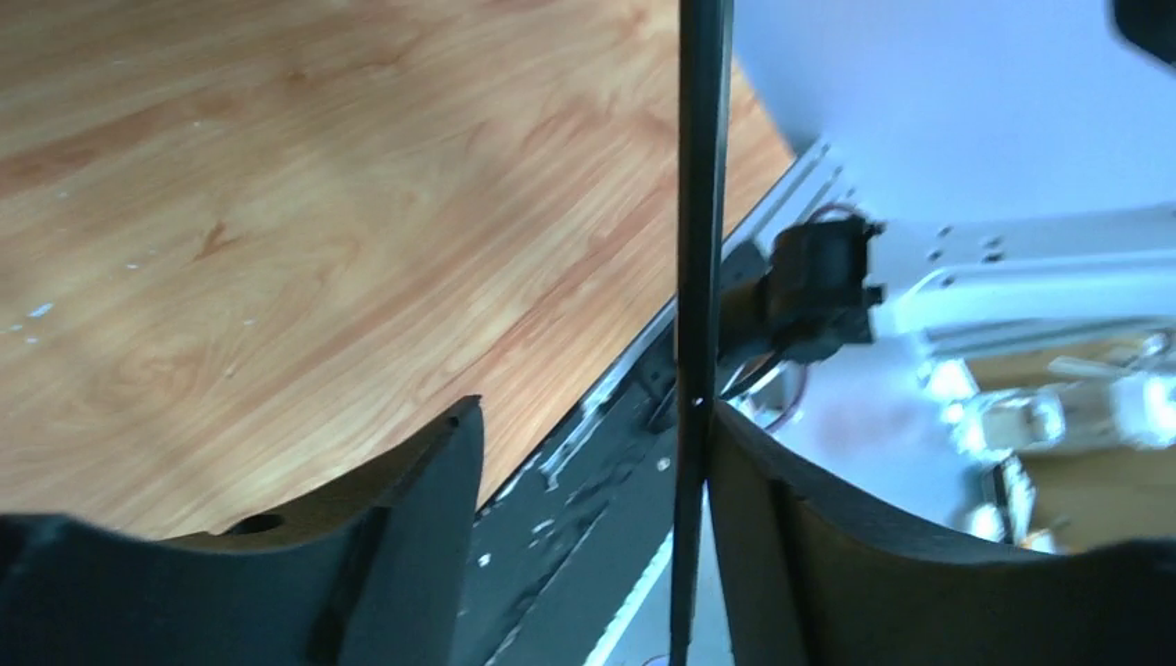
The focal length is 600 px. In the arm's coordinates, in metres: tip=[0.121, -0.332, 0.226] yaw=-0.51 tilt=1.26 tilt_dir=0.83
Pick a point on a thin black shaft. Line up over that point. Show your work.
Thin black shaft: pixel (703, 65)
Spot straight below the gripper: (351, 466)
Gap right in the picture ≈ -0.030 m (as if seen from straight overhead; perspective puts the point's pixel right of the landing spot)
Gap up in the picture ≈ 0.039 m
Picture right, in the arm's axes = (cos(yaw), sin(yaw)) = (cos(-0.51), sin(-0.51)) = (0.873, -0.488)
Picture up, in the arm's axes = (-sin(yaw), cos(yaw)) = (0.488, 0.873)
Move = gap right × picture right + gap up × picture up = -0.030 × (0.873, -0.488) + 0.039 × (0.488, 0.873) = (-0.007, 0.049) m
New position = tip + move = (0.121, -0.332) + (-0.007, 0.049) = (0.114, -0.283) m
Distance to move = √((-0.007)² + 0.049²) = 0.049 m
Lined up to begin with (within 0.02 m)? 0.049 ≥ 0.02, so no
